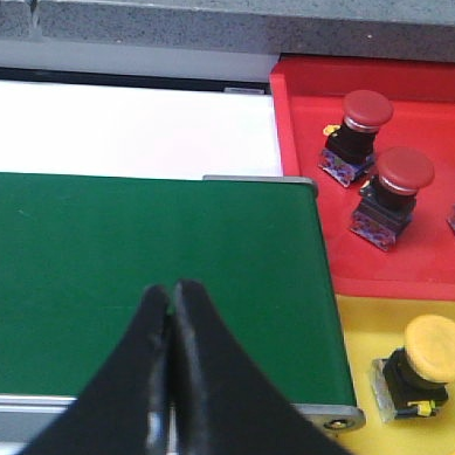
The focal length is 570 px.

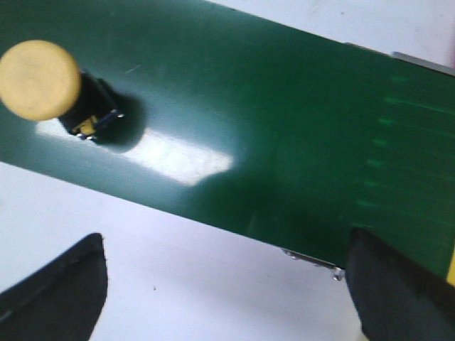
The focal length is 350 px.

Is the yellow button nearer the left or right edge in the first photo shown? right
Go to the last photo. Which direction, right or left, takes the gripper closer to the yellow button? left
